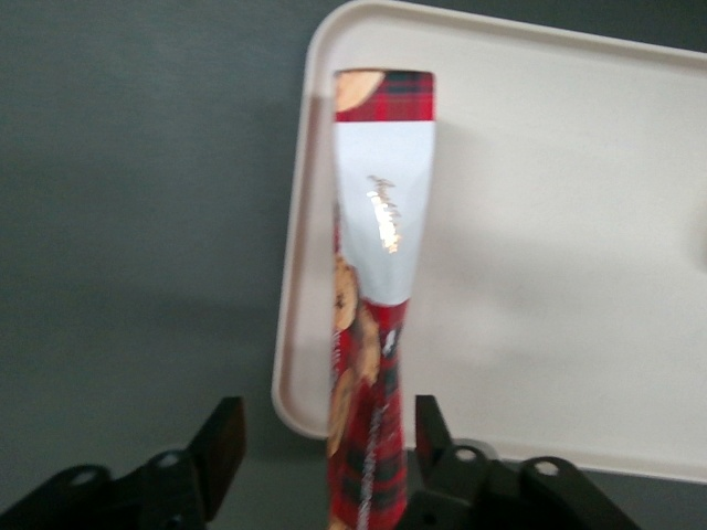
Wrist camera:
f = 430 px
Q1. The box located at (381, 221) farther than the spot at pixel (74, 495) by in cm? Round it. Leave out the unit.
A1. 7

Q2. how far away is the spot at pixel (43, 320) from the camera in this shot
Measure in cm. Round it. Leave out the unit.
A2. 28

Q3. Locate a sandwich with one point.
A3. No sandwich in view.

Q4. Give me the range from the camera to the spot at pixel (309, 356). Measure in cm. Round it. Leave out the unit.
A4. 29

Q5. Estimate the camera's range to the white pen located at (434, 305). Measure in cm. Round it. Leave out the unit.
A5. Not in this picture.

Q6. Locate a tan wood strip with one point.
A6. Not in frame.

